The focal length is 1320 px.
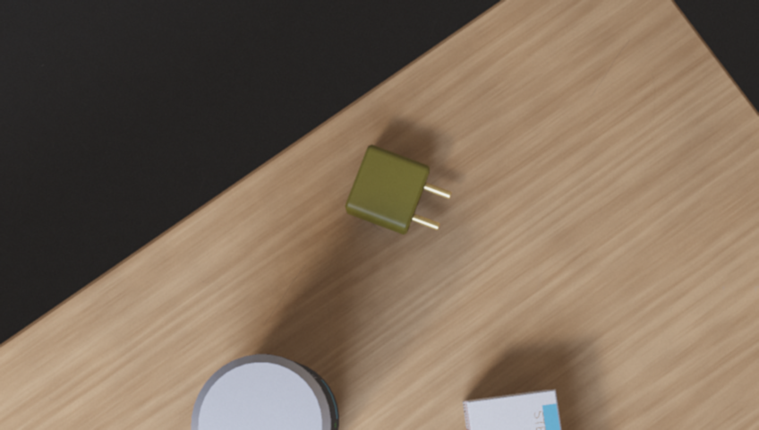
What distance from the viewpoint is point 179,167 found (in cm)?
163.9

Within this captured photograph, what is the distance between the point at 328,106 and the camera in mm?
1649

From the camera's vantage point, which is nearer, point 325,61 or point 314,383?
point 314,383

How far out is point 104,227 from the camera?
1629mm

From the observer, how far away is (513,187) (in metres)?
0.757

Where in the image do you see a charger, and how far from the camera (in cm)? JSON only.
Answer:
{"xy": [390, 191], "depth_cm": 73.2}

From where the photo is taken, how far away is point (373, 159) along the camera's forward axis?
734 millimetres

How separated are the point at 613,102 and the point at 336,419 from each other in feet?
0.804

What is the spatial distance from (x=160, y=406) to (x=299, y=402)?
0.149 m

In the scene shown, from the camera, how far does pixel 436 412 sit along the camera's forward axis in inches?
29.15

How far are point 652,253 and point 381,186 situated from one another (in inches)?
6.30

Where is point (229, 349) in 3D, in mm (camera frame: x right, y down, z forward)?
(-85, 76, 746)

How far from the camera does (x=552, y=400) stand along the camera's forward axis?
702 millimetres

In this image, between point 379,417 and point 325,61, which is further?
point 325,61

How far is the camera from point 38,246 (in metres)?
1.627

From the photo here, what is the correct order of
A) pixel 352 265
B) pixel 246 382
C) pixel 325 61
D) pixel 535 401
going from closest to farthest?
pixel 246 382 < pixel 535 401 < pixel 352 265 < pixel 325 61

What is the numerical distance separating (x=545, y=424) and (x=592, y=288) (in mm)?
91

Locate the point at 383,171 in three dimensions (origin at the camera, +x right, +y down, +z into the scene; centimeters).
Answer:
(0.2, -2.4, 73.3)
